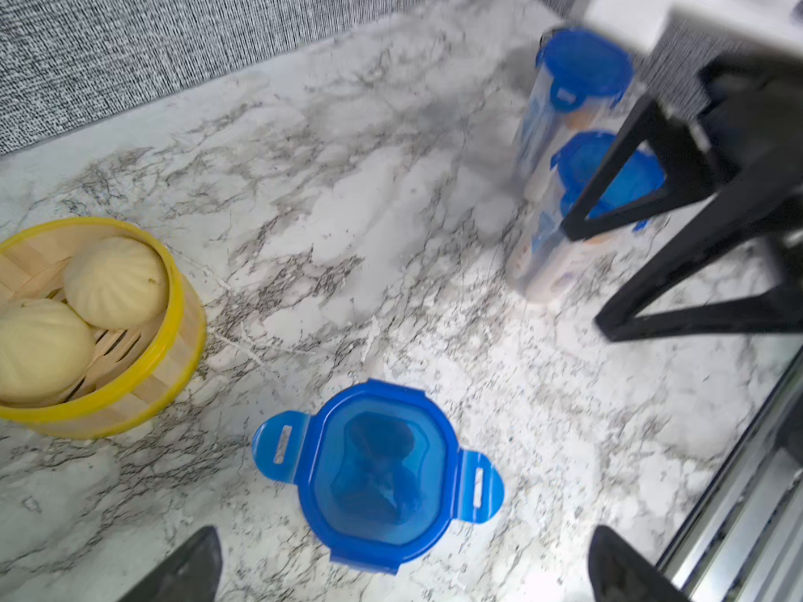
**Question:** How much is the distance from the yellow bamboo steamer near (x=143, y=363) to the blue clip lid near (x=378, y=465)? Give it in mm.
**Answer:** 200 mm

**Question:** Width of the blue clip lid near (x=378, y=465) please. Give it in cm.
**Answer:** 8.2 cm

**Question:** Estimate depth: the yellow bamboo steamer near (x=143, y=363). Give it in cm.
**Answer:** 27.7 cm

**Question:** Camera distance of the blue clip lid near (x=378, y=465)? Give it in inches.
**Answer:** 7.5 in

